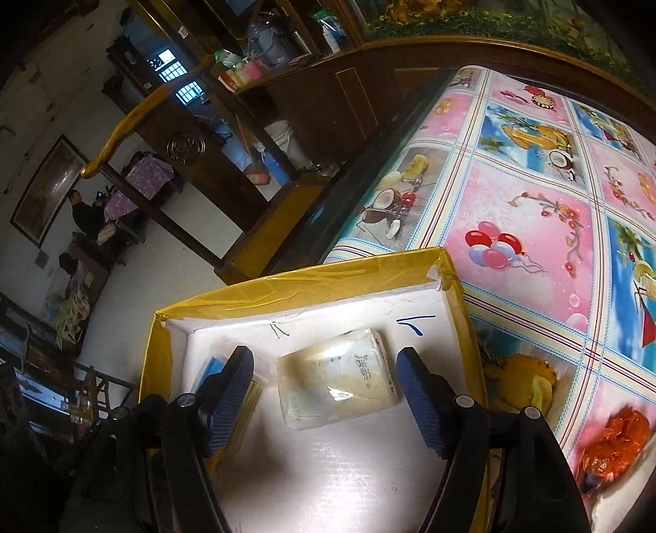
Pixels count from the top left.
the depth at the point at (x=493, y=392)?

roughly 11.3 cm

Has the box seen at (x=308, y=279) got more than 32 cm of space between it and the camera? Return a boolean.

false

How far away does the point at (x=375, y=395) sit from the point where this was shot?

roughly 12.1 cm

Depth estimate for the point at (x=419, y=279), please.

roughly 14.6 cm

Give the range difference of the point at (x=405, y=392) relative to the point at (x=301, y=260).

roughly -11.8 cm

